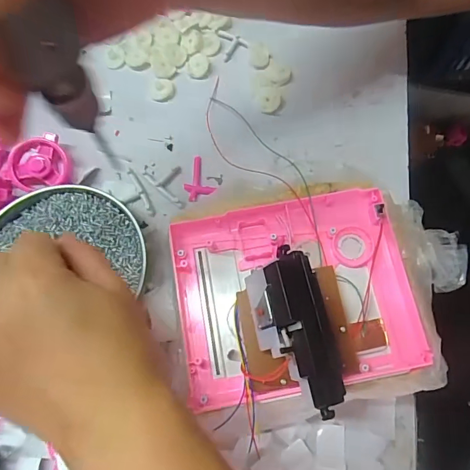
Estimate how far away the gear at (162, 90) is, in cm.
38.6
